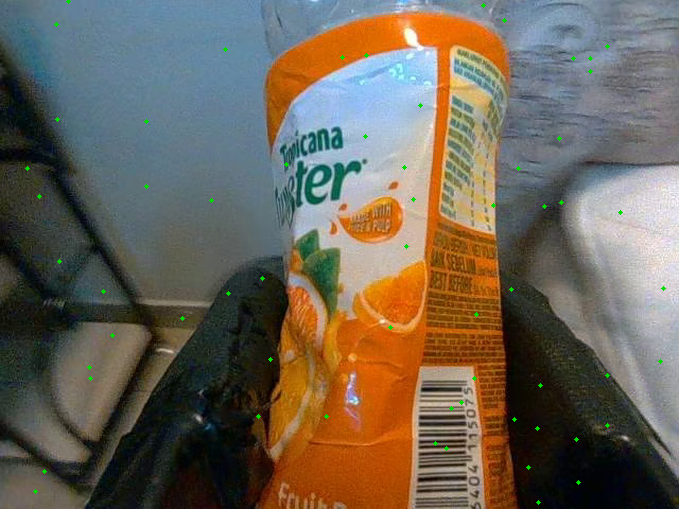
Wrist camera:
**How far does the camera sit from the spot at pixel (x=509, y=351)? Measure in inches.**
3.0 inches

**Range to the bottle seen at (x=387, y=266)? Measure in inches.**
2.6 inches

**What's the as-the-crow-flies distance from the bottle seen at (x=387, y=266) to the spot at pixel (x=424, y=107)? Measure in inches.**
1.0 inches

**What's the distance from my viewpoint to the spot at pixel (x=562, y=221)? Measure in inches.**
17.8 inches

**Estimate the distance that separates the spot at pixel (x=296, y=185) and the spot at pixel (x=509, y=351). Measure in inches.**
1.8 inches

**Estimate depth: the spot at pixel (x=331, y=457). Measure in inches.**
2.4 inches

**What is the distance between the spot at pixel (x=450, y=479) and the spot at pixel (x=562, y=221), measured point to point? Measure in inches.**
17.7 inches

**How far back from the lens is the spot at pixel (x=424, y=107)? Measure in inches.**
2.7 inches

